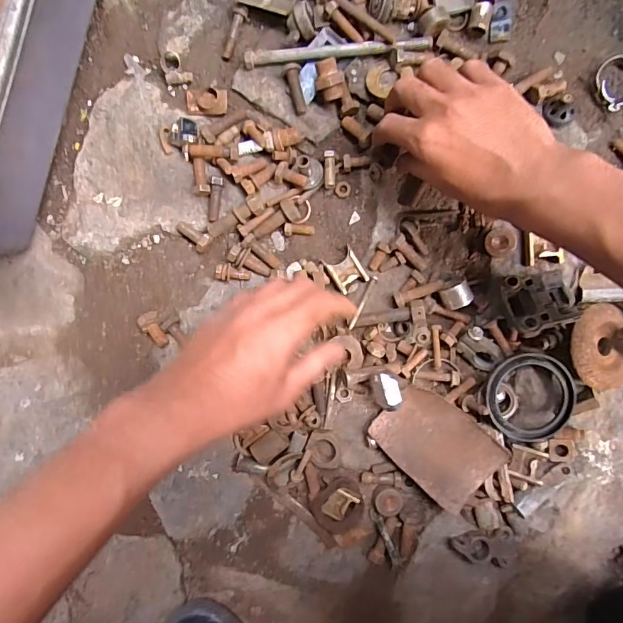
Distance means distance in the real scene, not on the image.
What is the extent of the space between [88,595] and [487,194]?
503 mm

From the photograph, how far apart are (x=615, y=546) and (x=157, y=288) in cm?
47.1

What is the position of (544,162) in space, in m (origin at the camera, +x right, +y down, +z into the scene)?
(0.141, -0.090, 0.267)

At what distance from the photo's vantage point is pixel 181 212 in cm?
39.7

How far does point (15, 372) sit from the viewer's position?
419 millimetres

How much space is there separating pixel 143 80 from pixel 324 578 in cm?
48.4

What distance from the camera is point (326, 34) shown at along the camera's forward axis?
371 mm

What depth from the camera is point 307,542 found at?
1.354ft

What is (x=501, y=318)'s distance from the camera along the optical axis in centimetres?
38.3

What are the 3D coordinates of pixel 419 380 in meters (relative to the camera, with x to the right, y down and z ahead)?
(0.097, 0.063, 0.400)

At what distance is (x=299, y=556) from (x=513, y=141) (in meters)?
0.388

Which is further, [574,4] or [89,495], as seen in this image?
[574,4]

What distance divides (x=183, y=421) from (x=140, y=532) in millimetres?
263

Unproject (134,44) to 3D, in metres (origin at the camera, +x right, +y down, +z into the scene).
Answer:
(-0.159, -0.240, 0.396)

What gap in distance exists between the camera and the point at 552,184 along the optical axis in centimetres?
26.1

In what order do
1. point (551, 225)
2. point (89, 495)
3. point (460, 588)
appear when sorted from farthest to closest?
point (460, 588), point (551, 225), point (89, 495)

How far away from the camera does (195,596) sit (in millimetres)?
425

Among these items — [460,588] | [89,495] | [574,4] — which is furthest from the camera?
[460,588]

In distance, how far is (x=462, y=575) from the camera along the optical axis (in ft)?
1.313

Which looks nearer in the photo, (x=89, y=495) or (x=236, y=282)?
(x=89, y=495)

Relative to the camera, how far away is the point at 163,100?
39.3 cm

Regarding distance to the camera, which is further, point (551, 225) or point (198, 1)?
point (198, 1)

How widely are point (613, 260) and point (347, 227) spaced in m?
0.207
